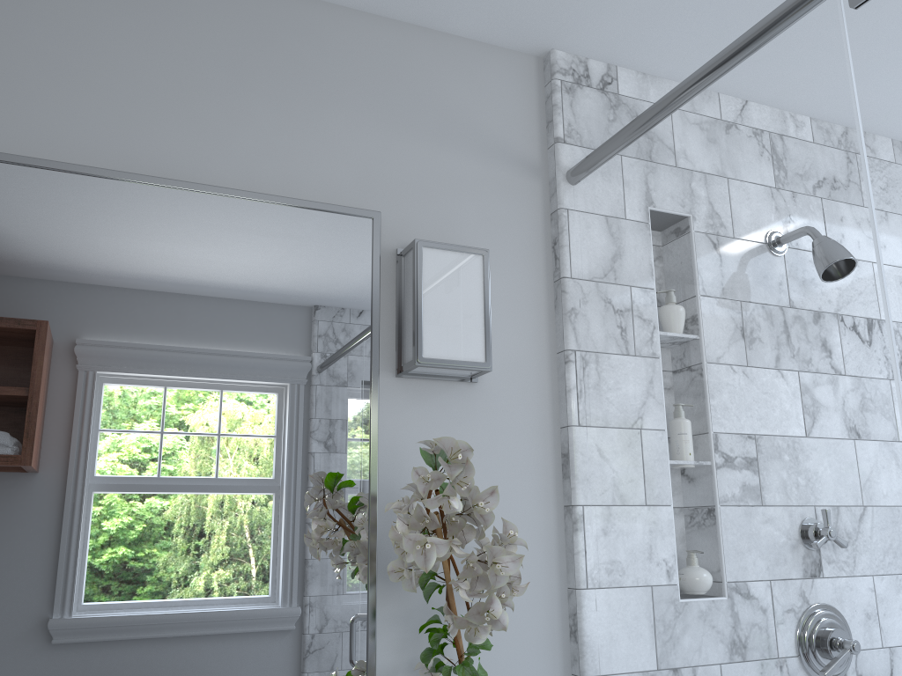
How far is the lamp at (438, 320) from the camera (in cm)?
155.6
